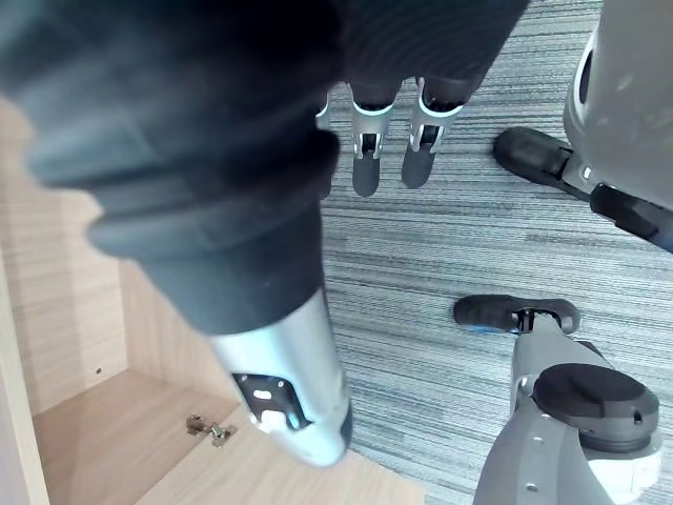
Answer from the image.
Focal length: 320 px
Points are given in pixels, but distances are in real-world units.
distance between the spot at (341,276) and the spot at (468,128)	357 mm
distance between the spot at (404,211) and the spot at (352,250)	129 mm
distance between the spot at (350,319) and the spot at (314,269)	630 mm
